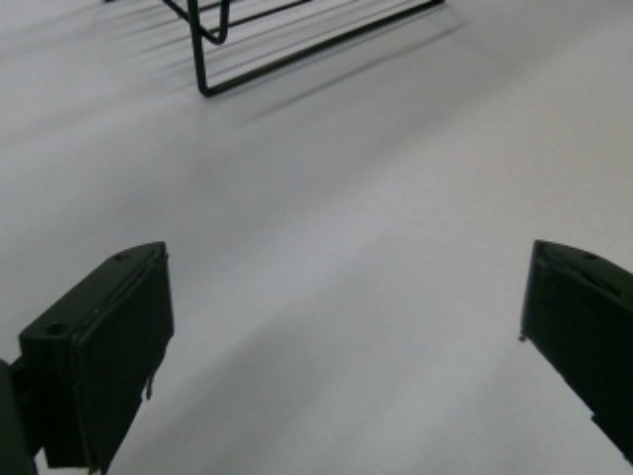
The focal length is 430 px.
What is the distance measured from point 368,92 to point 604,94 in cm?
14.5

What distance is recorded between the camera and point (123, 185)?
169 millimetres

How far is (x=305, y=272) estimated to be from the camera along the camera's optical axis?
158mm

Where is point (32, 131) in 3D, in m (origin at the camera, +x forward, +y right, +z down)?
(0.179, -0.123, -0.046)

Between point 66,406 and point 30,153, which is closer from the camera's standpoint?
point 66,406

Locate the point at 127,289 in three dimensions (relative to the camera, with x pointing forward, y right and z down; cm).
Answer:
(7.5, -3.4, 0.9)

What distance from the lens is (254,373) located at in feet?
0.44

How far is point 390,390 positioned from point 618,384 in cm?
7.3

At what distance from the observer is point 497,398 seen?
0.14m

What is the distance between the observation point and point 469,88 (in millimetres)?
241

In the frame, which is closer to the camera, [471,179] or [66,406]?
[66,406]

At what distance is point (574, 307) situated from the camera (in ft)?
0.27

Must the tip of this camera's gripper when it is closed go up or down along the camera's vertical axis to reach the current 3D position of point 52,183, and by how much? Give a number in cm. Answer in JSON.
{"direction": "up", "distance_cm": 2.8}

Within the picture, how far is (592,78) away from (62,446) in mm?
315

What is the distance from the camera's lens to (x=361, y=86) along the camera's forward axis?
0.23m

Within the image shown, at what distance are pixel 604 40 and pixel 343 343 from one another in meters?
0.29

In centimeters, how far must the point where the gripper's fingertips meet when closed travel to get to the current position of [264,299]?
4.6

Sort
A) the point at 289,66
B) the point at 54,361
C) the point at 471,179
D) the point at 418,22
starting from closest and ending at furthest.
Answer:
the point at 54,361 → the point at 471,179 → the point at 289,66 → the point at 418,22

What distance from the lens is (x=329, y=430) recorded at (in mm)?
128

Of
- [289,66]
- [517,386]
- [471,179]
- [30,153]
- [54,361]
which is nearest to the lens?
[54,361]

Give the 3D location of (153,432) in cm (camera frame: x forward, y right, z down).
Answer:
(12.0, -4.7, 5.6)

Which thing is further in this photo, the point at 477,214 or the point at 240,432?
the point at 477,214

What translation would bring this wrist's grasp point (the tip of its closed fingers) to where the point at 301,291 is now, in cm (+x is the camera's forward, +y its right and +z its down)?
(4.0, -1.2, 1.3)

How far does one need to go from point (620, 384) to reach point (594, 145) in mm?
193

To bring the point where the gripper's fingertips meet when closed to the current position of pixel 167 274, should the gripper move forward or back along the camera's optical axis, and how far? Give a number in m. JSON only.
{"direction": "back", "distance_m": 0.022}

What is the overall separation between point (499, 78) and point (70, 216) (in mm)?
236

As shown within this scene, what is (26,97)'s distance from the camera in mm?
190
